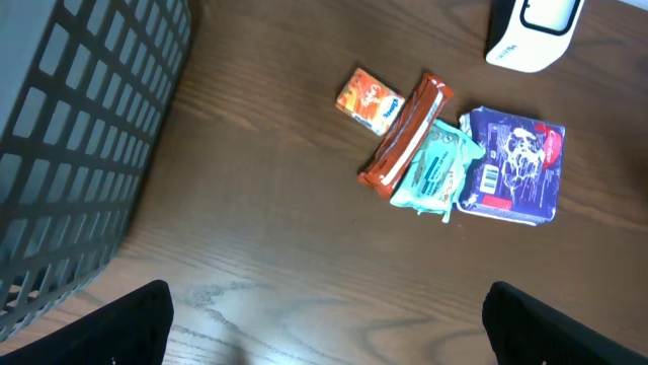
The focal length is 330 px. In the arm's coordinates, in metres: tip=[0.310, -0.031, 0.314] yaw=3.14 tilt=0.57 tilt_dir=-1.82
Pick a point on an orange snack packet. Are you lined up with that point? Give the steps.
Orange snack packet: at (368, 100)
Going straight down, the gripper lands at: (283, 233)
Error right in the image ~ 0.100 m
Error up in the image ~ 0.167 m
Image right, in the arm's axes = (cos(yaw), sin(yaw)) = (cos(3.14), sin(3.14)) = (-1.000, 0.002)
Image up, in the arm's axes = (-sin(yaw), cos(yaw)) = (-0.002, -1.000)
Move = error right * image right + error up * image up = 0.100 * (-1.000, 0.002) + 0.167 * (-0.002, -1.000) = (-0.100, -0.167) m
Goal = tip + move = (0.310, -0.031) + (-0.100, -0.167) = (0.210, -0.198) m
Distance to move = sqrt((-0.100)**2 + (-0.167)**2) = 0.195 m
Lined up (within 0.02 m)? 0.195 >= 0.02, so no
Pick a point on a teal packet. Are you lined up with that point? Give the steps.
Teal packet: at (430, 188)
Going straight down, the gripper lands at: (283, 233)
Error right in the image ~ 0.178 m
Error up in the image ~ 0.058 m
Image right, in the arm's axes = (cos(yaw), sin(yaw)) = (cos(3.14), sin(3.14)) = (-1.000, 0.002)
Image up, in the arm's axes = (-sin(yaw), cos(yaw)) = (-0.002, -1.000)
Move = error right * image right + error up * image up = 0.178 * (-1.000, 0.002) + 0.058 * (-0.002, -1.000) = (-0.178, -0.058) m
Goal = tip + move = (0.310, -0.031) + (-0.178, -0.058) = (0.132, -0.089) m
Distance to move = sqrt((-0.178)**2 + (-0.058)**2) = 0.187 m
Lined up (within 0.02 m)? 0.187 >= 0.02, so no
